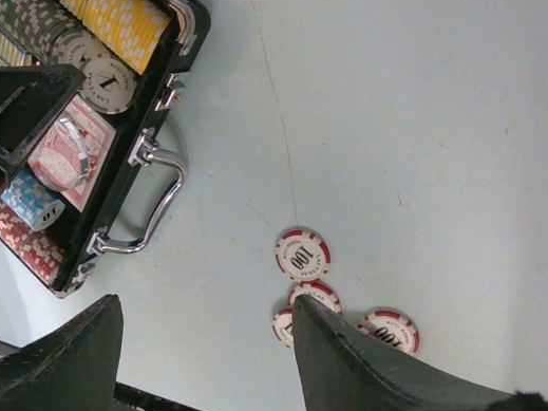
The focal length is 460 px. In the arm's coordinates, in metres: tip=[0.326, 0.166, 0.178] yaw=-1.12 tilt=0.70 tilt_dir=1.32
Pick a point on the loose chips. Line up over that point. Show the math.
Loose chips: at (303, 254)
Spot straight below the gripper: (358, 171)
Gap right in the image ≈ -0.030 m
Gap up in the image ≈ -0.064 m
Image right, in the arm's axes = (cos(yaw), sin(yaw)) = (cos(-1.12), sin(-1.12)) = (0.436, -0.900)
Image up, in the arm's axes = (-sin(yaw), cos(yaw)) = (0.900, 0.436)
Move = gap right · image right + gap up · image up = -0.030 · (0.436, -0.900) + (-0.064) · (0.900, 0.436) = (-0.071, -0.001) m
Target = tip + move = (0.326, 0.166) + (-0.071, -0.001) = (0.255, 0.165) m
Length of the move = √((-0.071)² + (-0.001)²) = 0.071 m
Already lined up (within 0.02 m)? 0.071 ≥ 0.02, so no
